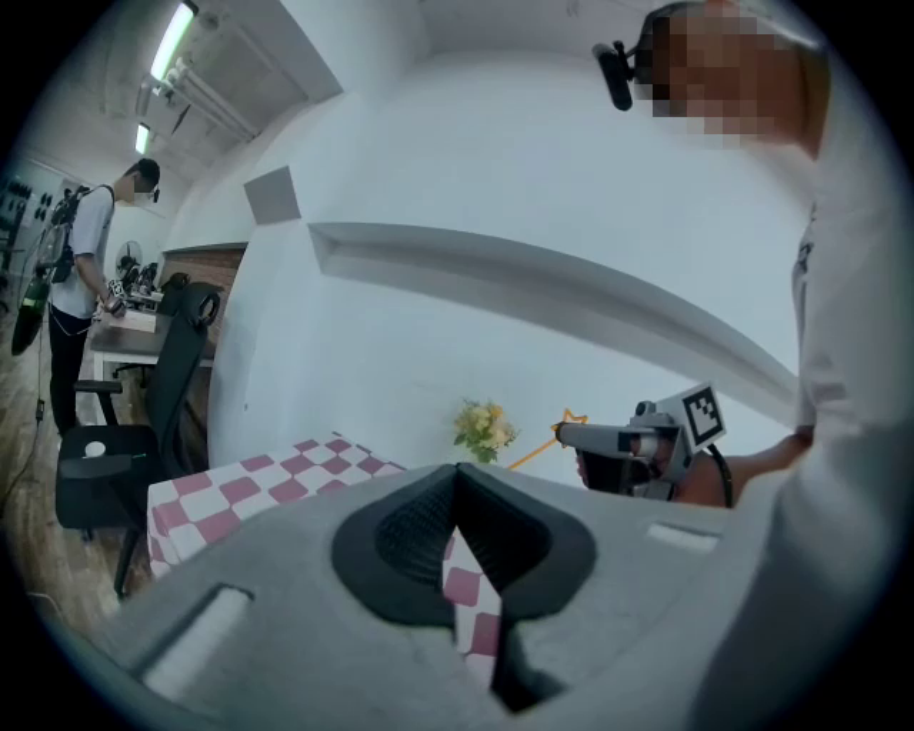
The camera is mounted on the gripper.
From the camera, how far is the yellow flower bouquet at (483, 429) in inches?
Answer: Around 19.6 inches.
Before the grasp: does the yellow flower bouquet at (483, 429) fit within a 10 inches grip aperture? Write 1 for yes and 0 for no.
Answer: 1
